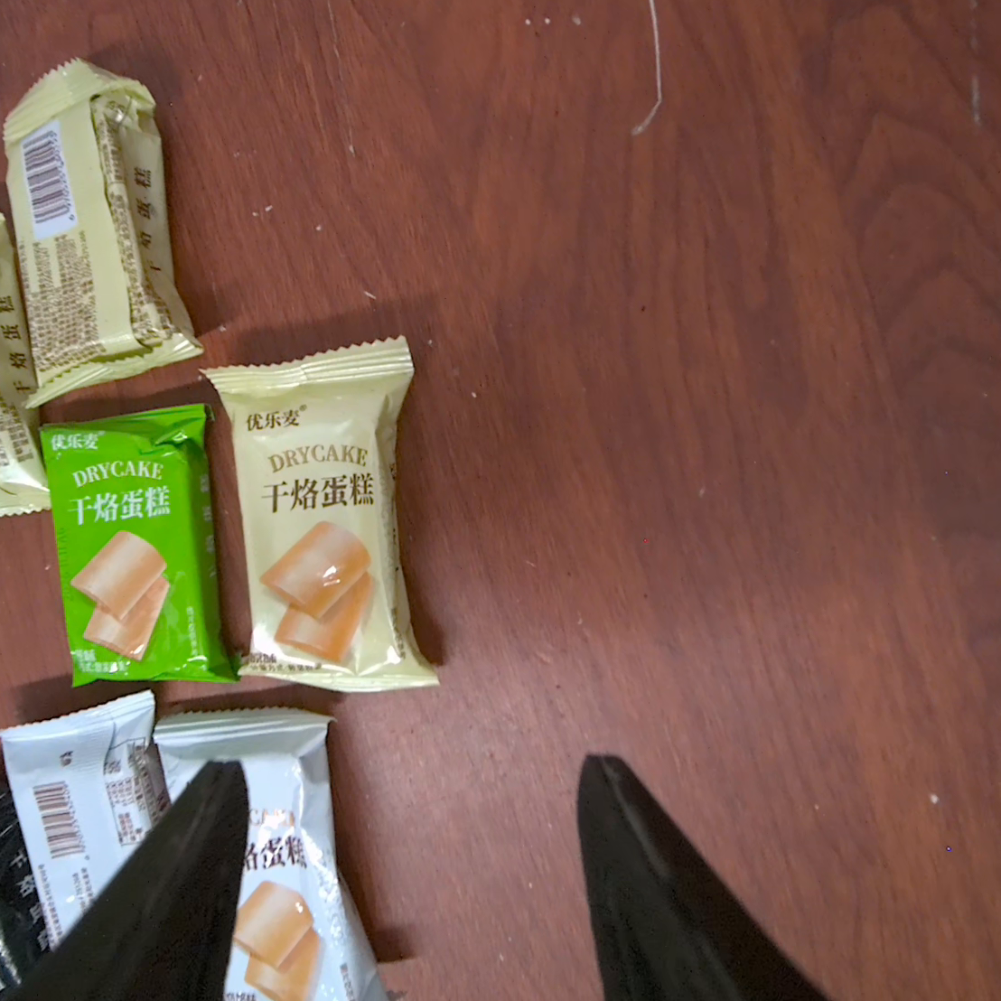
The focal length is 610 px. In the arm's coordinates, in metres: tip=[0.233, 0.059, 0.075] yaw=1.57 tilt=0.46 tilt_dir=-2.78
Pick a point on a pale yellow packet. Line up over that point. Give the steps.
Pale yellow packet: pixel (310, 410)
Where the gripper would land: (471, 648)
Offset right in the image ≈ -0.040 m
Offset up in the image ≈ 0.059 m
Image right, in the arm's axes = (cos(yaw), sin(yaw)) = (cos(1.57), sin(1.57)) = (0.001, 1.000)
Image up, in the arm's axes = (-sin(yaw), cos(yaw)) = (-1.000, 0.001)
Move = offset right × image right + offset up × image up = -0.040 × (0.001, 1.000) + 0.059 × (-1.000, 0.001) = (-0.059, -0.040) m
New position = tip + move = (0.233, 0.059) + (-0.059, -0.040) = (0.174, 0.019) m
Distance to move = √((-0.059)² + (-0.040)²) = 0.071 m
Lined up already (within 0.02 m)? 0.071 ≥ 0.02, so no
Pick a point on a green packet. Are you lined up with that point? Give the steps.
Green packet: pixel (129, 471)
Where the gripper would land: (471, 648)
Offset right in the image ≈ -0.092 m
Offset up in the image ≈ 0.043 m
Image right, in the arm's axes = (cos(yaw), sin(yaw)) = (cos(1.57), sin(1.57)) = (0.001, 1.000)
Image up, in the arm's axes = (-sin(yaw), cos(yaw)) = (-1.000, 0.001)
Move = offset right × image right + offset up × image up = -0.092 × (0.001, 1.000) + 0.043 × (-1.000, 0.001) = (-0.043, -0.092) m
New position = tip + move = (0.233, 0.059) + (-0.043, -0.092) = (0.190, -0.033) m
Distance to move = √((-0.043)² + (-0.092)²) = 0.102 m
Lined up (within 0.02 m)? 0.102 ≥ 0.02, so no
